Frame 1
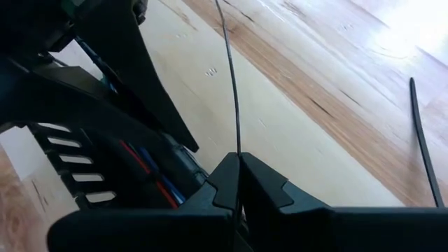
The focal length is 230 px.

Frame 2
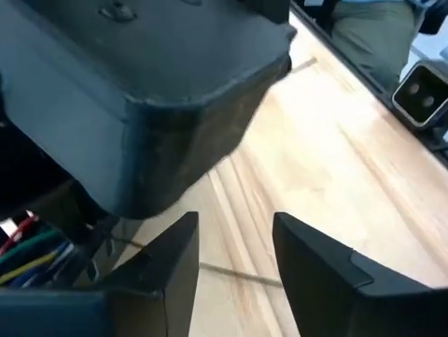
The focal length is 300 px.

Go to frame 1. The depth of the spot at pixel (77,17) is 0.072 m.
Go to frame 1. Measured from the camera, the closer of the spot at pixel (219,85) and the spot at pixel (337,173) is the spot at pixel (337,173).
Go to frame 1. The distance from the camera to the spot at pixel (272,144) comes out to 0.146 m.
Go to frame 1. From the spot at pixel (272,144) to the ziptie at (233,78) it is 0.054 m.
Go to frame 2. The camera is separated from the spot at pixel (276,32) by 0.066 m.
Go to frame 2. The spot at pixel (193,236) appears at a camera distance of 0.085 m.
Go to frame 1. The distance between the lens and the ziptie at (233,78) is 0.162 m.
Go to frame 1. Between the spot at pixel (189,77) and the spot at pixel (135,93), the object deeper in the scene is the spot at pixel (189,77).
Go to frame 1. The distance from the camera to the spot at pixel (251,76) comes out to 0.161 m.
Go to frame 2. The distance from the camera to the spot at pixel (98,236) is 0.151 m.
